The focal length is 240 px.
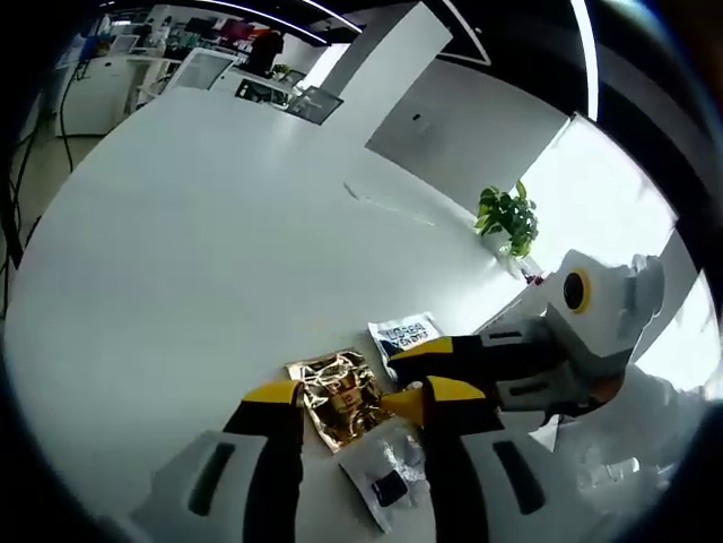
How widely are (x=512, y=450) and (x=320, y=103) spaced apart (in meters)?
2.269

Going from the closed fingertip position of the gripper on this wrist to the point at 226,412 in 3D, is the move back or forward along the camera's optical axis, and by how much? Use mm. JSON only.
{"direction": "back", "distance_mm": 29}

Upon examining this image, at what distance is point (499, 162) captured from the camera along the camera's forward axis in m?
2.205

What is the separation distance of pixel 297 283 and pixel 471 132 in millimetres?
3109

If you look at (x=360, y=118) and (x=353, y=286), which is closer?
(x=353, y=286)

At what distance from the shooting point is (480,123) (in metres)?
2.299

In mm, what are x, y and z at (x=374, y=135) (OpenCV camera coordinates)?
(134, -2148, 3323)

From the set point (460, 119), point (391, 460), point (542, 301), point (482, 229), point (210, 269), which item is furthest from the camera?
point (460, 119)

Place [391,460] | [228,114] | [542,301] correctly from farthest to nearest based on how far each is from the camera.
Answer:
[228,114] → [542,301] → [391,460]

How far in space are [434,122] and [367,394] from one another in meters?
3.428

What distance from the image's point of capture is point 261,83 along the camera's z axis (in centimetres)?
152.1

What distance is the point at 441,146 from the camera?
8.743ft

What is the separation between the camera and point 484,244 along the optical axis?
3.225 feet

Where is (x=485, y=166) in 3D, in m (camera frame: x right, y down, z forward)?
(1.384, -1.215, 2.329)

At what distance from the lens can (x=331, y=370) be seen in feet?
0.506

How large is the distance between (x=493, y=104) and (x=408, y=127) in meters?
1.284

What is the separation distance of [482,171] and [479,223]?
170.3cm

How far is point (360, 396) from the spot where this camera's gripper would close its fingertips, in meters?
0.046

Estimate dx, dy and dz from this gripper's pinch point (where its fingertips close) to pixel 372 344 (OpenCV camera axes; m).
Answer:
(0.008, 0.011, 0.071)

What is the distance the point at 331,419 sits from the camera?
0.127m

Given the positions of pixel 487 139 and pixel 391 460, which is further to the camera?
pixel 487 139

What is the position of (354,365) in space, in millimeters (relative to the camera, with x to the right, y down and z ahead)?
(-9, 70, 168)

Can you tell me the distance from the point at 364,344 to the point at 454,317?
0.586 feet

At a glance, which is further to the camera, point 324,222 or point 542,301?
point 324,222

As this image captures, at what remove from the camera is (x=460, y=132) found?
2.480 meters

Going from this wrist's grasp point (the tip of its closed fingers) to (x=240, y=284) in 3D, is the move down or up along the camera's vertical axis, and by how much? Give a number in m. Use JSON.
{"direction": "up", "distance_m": 0.041}

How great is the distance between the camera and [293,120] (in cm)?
65.9
